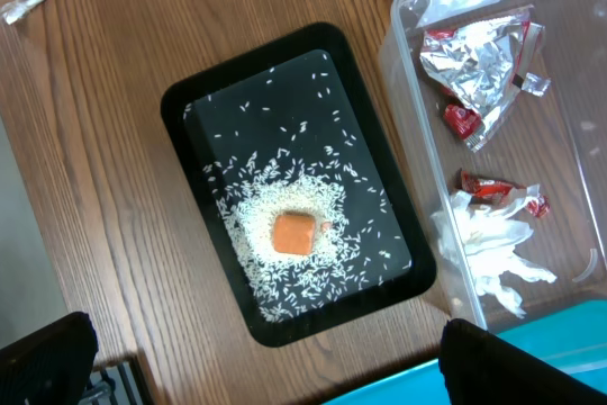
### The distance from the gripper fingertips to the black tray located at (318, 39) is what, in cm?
Around 34.0 centimeters, I'd say.

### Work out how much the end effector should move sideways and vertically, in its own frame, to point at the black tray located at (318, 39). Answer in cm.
To center the black tray located at (318, 39) on the tool axis, the gripper moves 5.0 centimeters to the right and 5.9 centimeters up.

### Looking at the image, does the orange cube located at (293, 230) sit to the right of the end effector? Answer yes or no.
Yes.

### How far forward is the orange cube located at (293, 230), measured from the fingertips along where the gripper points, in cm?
Estimated 23.7 centimeters.

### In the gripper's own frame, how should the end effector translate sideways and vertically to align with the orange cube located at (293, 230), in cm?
It's 2.5 centimeters to the right and 10.7 centimeters down in the gripper's frame.

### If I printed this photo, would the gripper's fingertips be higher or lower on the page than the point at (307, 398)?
The gripper's fingertips are higher in the photo.

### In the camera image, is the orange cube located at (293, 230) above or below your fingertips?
In the camera image, the orange cube located at (293, 230) is above the fingertips.

